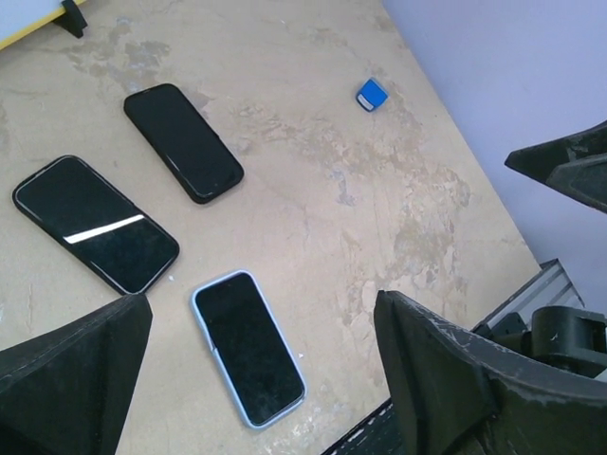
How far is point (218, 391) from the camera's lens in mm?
393

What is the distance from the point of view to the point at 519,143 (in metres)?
0.754

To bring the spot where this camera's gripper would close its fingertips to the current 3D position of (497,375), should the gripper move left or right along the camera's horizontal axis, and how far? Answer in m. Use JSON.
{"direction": "right", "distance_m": 0.050}

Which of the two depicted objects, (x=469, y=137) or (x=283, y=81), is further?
(x=469, y=137)

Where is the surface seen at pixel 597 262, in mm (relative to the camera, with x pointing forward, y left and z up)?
(725, -511, -60)

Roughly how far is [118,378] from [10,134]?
0.377 meters

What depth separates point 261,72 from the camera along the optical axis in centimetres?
58.7

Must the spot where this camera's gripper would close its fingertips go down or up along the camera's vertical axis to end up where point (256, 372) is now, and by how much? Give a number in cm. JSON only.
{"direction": "down", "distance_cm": 11.9}

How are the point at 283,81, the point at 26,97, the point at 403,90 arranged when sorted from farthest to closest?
the point at 403,90, the point at 283,81, the point at 26,97

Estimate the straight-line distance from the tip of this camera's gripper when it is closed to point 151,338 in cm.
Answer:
27.7

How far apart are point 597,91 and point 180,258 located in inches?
26.25

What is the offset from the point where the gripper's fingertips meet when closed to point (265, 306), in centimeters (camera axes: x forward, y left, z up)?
(29.4, 2.8, -6.0)

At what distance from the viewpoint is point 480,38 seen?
2.453 feet

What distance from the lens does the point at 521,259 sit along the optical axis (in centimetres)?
73.7

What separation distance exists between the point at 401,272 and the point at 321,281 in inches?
5.43

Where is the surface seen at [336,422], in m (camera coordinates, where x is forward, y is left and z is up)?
(0.443, -0.035, -0.213)

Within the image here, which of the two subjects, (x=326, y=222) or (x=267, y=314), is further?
(x=326, y=222)

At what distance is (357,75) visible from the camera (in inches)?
27.60

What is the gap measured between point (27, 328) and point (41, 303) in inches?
0.89

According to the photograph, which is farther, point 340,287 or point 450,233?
point 450,233

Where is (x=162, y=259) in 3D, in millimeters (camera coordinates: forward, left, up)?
(399, 141, -32)

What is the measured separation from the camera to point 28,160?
1.253 feet

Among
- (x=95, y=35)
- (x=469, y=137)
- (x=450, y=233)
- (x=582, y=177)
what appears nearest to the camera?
(x=582, y=177)

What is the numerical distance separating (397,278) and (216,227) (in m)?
0.263

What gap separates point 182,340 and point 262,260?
128 mm

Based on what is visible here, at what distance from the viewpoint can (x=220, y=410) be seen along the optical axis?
387 mm

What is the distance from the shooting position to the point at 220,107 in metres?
0.526
